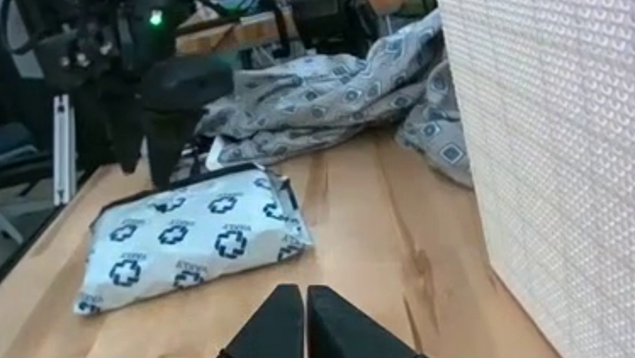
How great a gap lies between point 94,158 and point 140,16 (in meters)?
0.37

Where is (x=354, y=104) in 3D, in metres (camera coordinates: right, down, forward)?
(0.035, -0.075, 0.580)

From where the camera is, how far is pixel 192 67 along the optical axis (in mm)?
426

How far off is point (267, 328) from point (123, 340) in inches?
13.10

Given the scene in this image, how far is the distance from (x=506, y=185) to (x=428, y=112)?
27.4 centimetres

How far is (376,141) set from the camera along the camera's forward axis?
0.61m

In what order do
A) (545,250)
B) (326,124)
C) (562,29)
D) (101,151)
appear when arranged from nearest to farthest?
1. (562,29)
2. (545,250)
3. (326,124)
4. (101,151)

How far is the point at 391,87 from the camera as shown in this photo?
0.56 metres

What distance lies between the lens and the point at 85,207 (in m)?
0.62

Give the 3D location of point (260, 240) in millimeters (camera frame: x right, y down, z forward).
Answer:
(-43, 46, 409)

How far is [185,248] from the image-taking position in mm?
406

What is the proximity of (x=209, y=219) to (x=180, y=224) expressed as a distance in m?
0.02

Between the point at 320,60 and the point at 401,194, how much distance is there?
0.742 feet

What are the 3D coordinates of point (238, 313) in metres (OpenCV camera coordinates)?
(-0.056, 0.094, 0.378)

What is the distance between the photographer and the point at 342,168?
1.845ft

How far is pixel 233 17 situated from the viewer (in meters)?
1.78

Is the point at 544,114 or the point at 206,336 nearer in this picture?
the point at 544,114

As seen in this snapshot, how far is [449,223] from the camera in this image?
0.43 m

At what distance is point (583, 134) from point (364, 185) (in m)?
0.32

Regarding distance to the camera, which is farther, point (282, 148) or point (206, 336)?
point (282, 148)

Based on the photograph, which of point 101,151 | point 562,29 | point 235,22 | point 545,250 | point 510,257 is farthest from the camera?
point 235,22

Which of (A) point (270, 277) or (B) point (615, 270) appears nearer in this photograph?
(B) point (615, 270)

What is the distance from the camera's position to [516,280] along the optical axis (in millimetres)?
323
